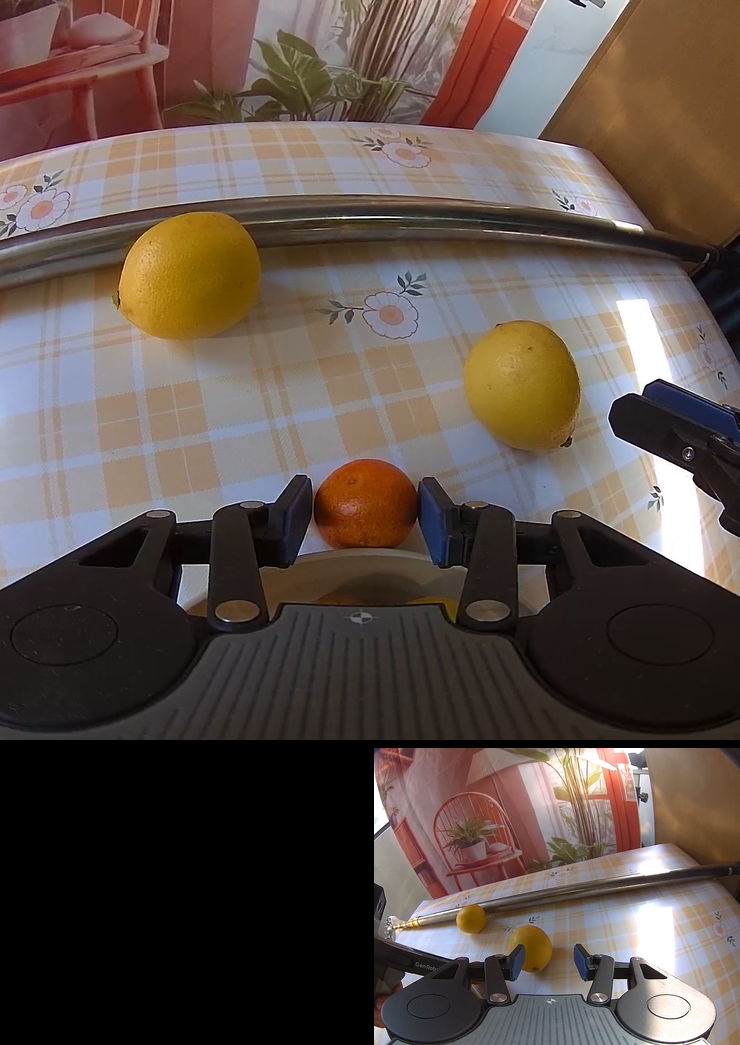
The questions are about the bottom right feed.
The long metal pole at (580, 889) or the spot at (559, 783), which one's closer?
long metal pole at (580, 889)

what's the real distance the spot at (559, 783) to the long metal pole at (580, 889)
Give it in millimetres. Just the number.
451

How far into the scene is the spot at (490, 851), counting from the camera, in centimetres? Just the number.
70.9

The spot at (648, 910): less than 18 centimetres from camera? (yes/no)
No

